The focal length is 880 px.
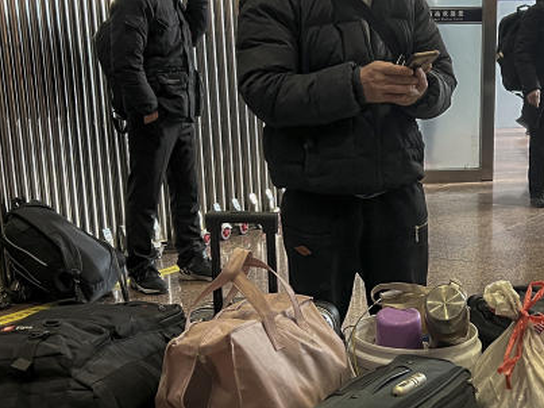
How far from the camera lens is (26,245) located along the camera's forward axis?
15.7ft

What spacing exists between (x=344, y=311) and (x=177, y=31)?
2.76 m

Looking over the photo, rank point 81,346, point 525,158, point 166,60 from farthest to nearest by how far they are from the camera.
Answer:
point 525,158 → point 166,60 → point 81,346

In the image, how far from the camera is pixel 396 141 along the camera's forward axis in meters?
2.52

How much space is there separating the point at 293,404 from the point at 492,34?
6.79 meters

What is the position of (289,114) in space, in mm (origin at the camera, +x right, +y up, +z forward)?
(51, 243, 2408)

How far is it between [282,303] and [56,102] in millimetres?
3615

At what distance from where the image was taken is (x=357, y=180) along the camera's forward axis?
8.10 feet

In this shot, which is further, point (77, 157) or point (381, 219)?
point (77, 157)

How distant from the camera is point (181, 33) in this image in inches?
201

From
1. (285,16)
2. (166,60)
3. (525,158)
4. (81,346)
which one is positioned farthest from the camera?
(525,158)

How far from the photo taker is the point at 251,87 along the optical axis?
2.45m

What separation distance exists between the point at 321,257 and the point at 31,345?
91cm

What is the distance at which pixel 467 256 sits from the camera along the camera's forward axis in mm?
5444

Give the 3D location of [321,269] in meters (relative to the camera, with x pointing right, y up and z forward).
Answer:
(0.15, -0.19, 2.57)

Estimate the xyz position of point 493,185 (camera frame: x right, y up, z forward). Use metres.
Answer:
(2.08, 0.18, 8.05)

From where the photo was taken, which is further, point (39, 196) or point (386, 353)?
point (39, 196)

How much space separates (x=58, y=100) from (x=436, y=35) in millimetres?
3193

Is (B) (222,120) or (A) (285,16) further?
(B) (222,120)

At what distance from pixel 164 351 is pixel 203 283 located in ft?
10.3

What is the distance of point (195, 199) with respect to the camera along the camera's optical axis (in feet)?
17.6

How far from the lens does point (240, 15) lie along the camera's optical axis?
2.56 m

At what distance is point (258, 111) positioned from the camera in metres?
2.46
